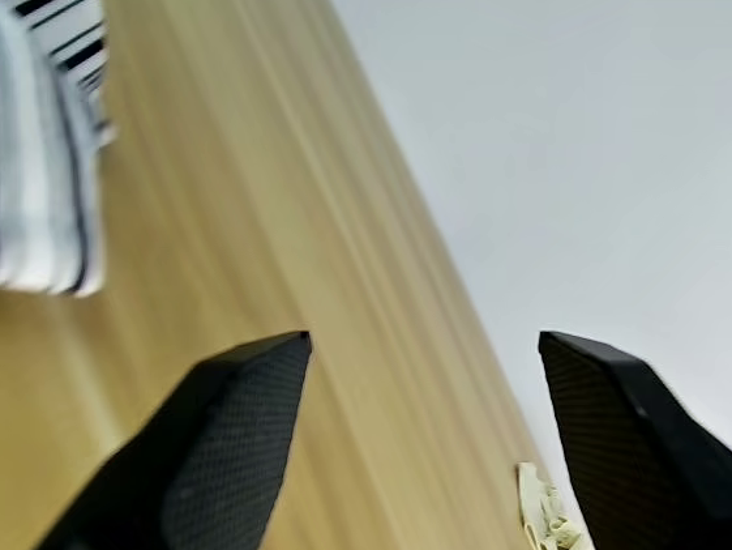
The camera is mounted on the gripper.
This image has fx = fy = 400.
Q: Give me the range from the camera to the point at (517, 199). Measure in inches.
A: 24.8 inches.
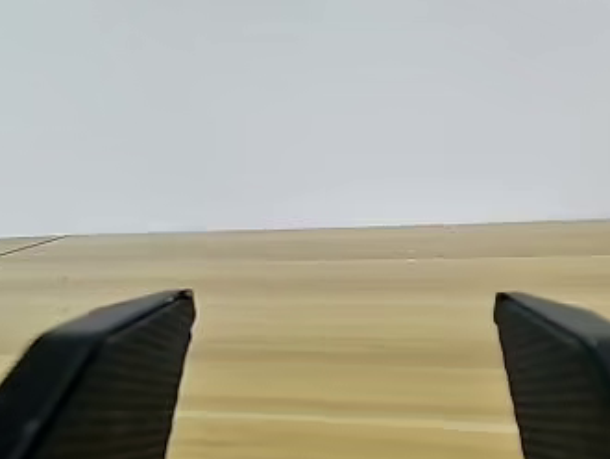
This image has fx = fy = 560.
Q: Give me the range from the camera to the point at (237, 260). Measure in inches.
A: 20.6 inches.
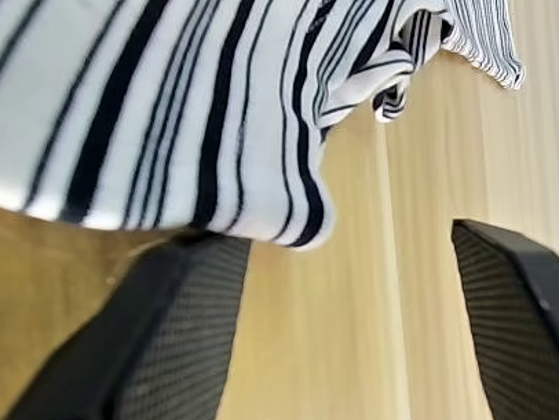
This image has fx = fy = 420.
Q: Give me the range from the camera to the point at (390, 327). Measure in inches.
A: 7.3 inches.
